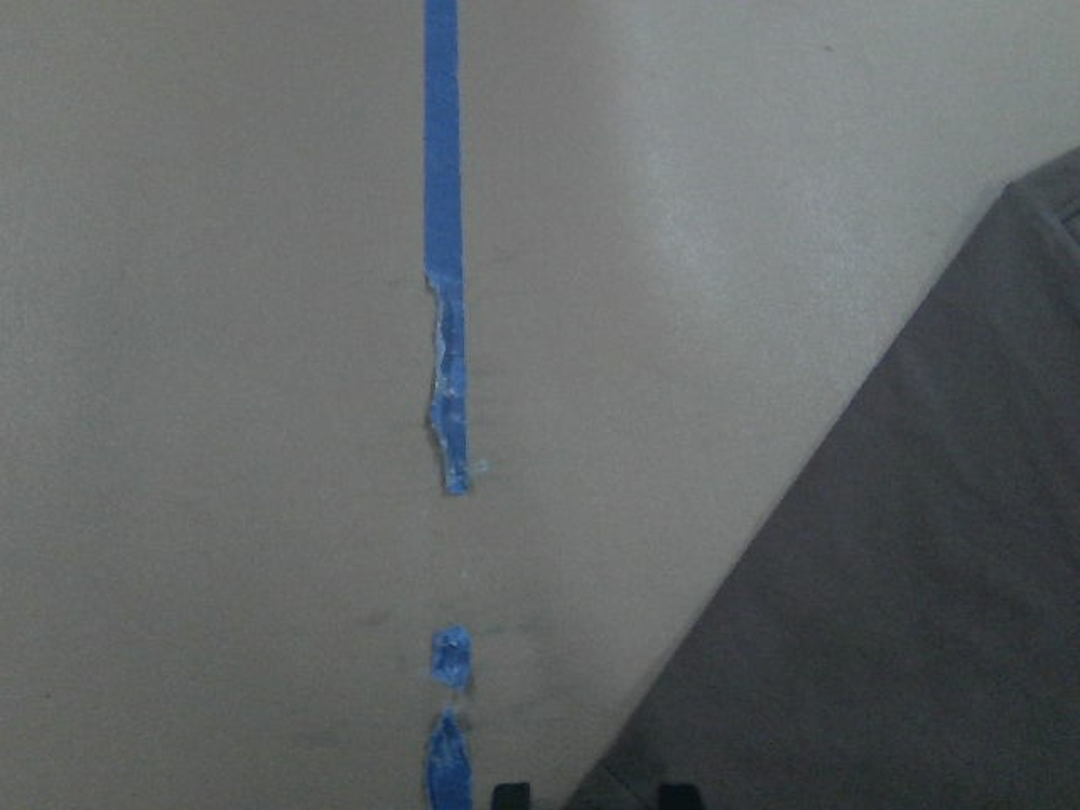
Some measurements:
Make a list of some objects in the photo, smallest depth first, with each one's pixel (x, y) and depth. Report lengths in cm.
blue tape: [449, 773]; 15.9 cm
blue tape: [451, 647]; 16.9 cm
dark gray cloth: [903, 628]; 17.7 cm
blue tape: [444, 270]; 20.6 cm

